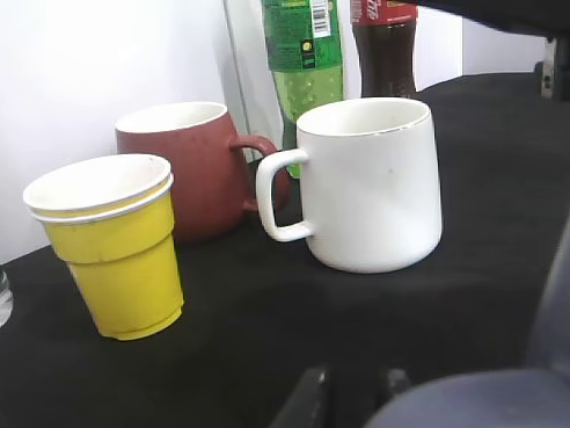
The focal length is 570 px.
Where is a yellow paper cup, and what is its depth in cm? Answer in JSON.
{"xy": [110, 244], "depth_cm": 27.6}
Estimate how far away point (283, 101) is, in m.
0.48
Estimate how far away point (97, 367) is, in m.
0.29
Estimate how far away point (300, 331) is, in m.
0.29
